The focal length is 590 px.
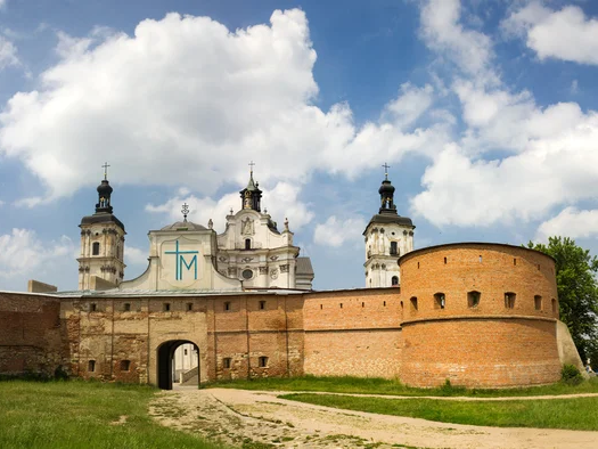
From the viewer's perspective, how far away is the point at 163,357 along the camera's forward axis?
1154 inches

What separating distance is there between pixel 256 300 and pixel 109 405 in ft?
37.1

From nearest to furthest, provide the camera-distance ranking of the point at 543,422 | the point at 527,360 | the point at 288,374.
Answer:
the point at 543,422 < the point at 527,360 < the point at 288,374

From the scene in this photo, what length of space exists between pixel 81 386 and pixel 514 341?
16.8 m

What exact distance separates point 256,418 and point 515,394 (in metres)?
9.62

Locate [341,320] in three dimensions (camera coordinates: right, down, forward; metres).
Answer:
(1.89, 4.32, 26.56)

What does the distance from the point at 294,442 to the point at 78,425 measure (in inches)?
175

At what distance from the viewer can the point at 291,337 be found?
89.7 ft

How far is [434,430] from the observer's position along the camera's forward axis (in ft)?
44.0

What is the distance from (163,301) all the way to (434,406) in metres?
14.7

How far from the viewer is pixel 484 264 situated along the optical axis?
22.2 metres

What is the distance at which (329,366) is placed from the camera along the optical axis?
86.7 feet

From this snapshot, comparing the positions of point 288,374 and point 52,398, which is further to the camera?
point 288,374

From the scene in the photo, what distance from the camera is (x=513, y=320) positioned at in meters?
22.0

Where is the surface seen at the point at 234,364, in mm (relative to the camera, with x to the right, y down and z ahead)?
(-2965, 6370, 26884)

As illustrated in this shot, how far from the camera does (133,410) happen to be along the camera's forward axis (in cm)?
1649

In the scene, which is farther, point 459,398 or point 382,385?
point 382,385

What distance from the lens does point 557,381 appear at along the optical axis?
887 inches

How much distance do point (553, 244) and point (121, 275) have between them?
44.8 m

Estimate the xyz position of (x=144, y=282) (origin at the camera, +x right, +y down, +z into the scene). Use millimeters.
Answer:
(-8532, 3172, 32318)

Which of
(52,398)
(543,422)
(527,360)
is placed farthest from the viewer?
(527,360)

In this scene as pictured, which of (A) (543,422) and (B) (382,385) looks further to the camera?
(B) (382,385)

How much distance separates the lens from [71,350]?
26.6 metres
